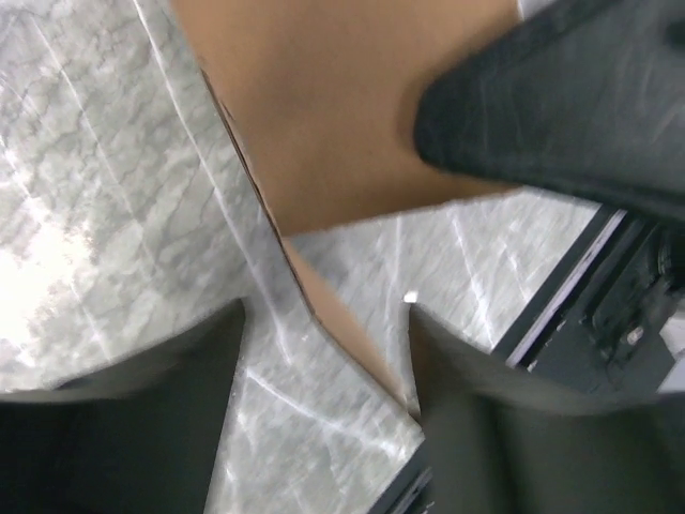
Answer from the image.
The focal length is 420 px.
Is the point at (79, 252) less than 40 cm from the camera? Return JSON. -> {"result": true}
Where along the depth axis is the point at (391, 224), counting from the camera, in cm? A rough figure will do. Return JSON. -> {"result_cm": 25}
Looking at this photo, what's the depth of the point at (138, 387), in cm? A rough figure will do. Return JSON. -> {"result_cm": 7}
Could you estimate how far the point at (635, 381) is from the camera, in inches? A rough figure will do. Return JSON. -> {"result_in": 13}
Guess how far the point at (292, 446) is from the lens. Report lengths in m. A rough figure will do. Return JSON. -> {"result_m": 0.23}
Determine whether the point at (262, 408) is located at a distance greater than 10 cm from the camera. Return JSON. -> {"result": true}
